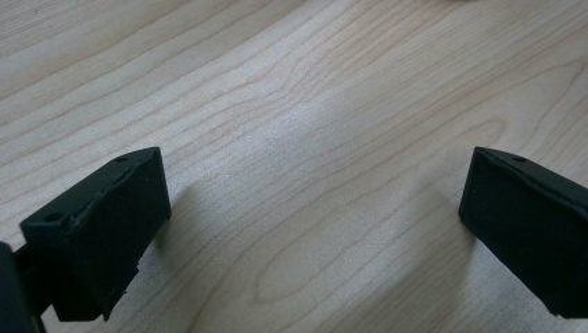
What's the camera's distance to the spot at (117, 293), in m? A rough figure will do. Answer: Looks like 0.06m.
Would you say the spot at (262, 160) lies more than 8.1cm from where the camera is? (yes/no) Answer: Yes.
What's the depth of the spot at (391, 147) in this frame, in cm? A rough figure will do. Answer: Estimated at 11cm.
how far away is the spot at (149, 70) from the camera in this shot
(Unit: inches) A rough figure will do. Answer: I'd estimate 5in.
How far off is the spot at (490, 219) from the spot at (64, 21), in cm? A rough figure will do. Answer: It's about 17cm.
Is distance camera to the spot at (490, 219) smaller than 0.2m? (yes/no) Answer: Yes.
